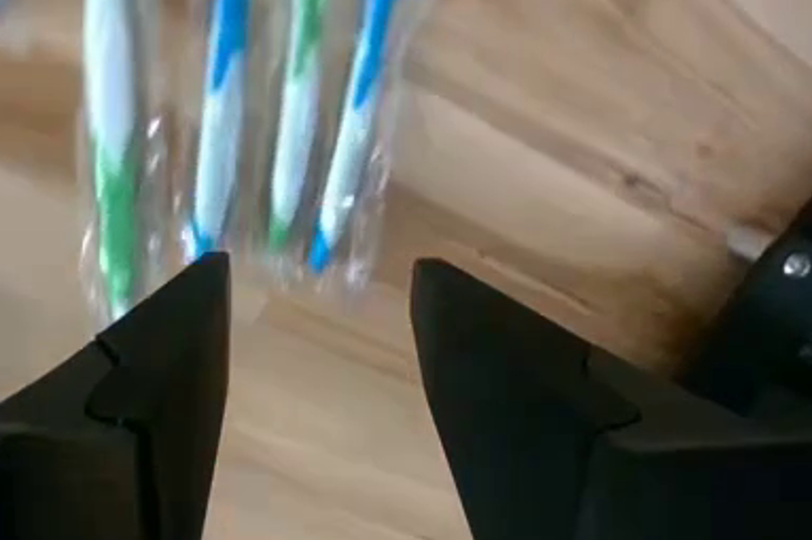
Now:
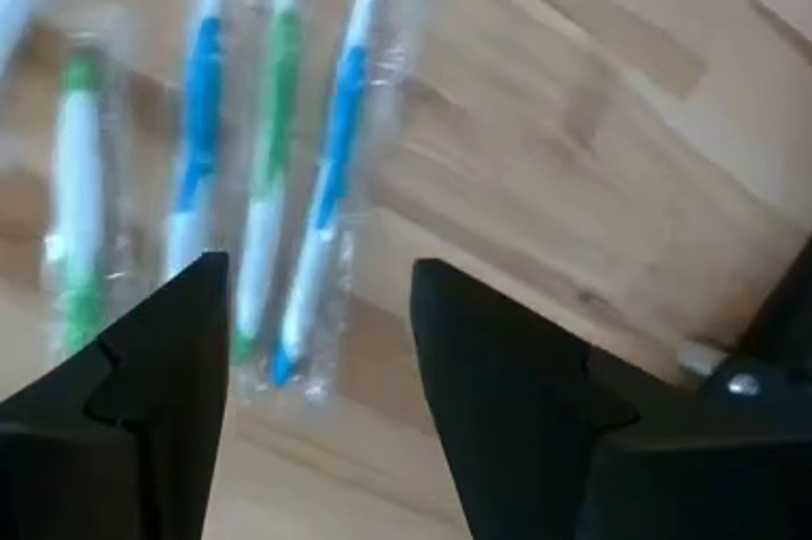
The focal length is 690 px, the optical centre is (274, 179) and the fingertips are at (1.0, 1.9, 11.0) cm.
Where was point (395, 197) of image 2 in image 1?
[433, 75]
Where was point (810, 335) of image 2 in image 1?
out of view
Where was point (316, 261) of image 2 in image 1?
[353, 144]
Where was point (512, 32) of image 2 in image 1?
out of view
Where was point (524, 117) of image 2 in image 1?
out of view
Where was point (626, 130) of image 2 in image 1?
[678, 0]
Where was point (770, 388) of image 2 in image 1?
out of view
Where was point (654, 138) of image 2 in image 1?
[706, 8]
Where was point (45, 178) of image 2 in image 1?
[76, 62]
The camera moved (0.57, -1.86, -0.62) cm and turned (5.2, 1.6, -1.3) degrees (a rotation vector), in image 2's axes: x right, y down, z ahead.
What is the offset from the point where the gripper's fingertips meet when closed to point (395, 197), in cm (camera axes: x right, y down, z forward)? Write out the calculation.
Match in image 1: (433, 75)
Lens distortion: small
Without the rotation = (433, 75) rotated by (-5.2, -1.6, 1.3) degrees = (413, 142)
Parallax in y = 142 - 197 = -55 px
Pixels from centre = 142 - 179 = -37 px
Depth = (focal length * move down - pixels from centre * move ahead) / parallax = (690 * (-1.86) - (-37) * (-0.62)) / (-55) = (-1283.4 - 22.94) / (-55) = -1306.34 / (-55) = 23.8 cm
Right of the camera = (x - centre x) * depth / focal length = (395 - 274) * 23.8 / 690 = 4.2 cm
Down from the camera = (y - centre y) * depth / focal length = (197 - 179) * 23.8 / 690 = 0.6 cm
From the fingertips = (right, down, depth) - fingertips = (4.2, 0.6, 23.8) - (1.0, 1.9, 11.0) = (3.2, -1.3, 12.8) cm
Would closing now pinch that exact spot? no
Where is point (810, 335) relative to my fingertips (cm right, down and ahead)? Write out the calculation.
Match in image 1: out of view, so can't triangulate
Depth: about 26.1 cm
Right of the camera: about 20.6 cm
Down from the camera: about 6.0 cm
From the fingertips = (right, down, depth) - fingertips = (20.6, 6.0, 26.1) - (1.0, 1.9, 11.0) = (19.6, 4.1, 15.1) cm
Would closing now pinch that exact spot? no
